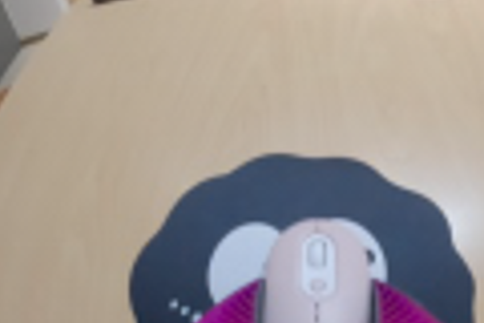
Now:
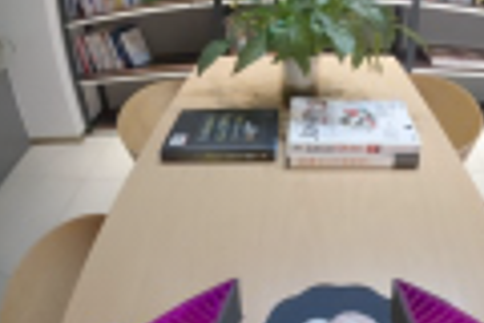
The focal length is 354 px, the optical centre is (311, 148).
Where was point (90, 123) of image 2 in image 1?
hidden
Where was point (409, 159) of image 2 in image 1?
out of view
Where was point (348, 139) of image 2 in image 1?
out of view
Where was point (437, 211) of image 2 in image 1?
out of view
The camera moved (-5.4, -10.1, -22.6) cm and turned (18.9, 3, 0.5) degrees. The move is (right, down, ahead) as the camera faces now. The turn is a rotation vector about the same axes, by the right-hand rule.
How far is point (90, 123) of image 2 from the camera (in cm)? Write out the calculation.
Same point in image 1: hidden, so can't triangulate
Depth ≈ 230.2 cm
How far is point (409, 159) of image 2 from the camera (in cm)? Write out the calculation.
Same point in image 1: out of view, so can't triangulate
Depth ≈ 69.5 cm
